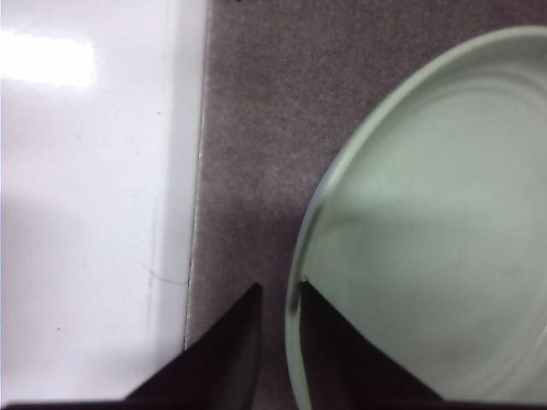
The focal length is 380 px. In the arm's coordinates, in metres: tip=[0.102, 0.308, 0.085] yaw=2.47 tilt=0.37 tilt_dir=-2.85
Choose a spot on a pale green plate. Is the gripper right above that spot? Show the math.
Pale green plate: at (422, 239)
Where the gripper would land: (254, 258)
Offset right in the picture ≈ 0.068 m
Offset up in the picture ≈ 0.012 m
Picture right, in the arm's axes = (cos(yaw), sin(yaw)) = (cos(2.47), sin(2.47)) = (-0.783, 0.622)
Picture up, in the arm's axes = (-sin(yaw), cos(yaw)) = (-0.622, -0.783)
Move = offset right * picture right + offset up * picture up = 0.068 * (-0.783, 0.622) + 0.012 * (-0.622, -0.783) = (-0.061, 0.033) m
Target = tip + move = (0.102, 0.308) + (-0.061, 0.033) = (0.041, 0.341) m
Distance to move = sqrt((-0.061)^2 + 0.033^2) = 0.069 m
Lined up (within 0.02 m)? 0.069 >= 0.02, so no
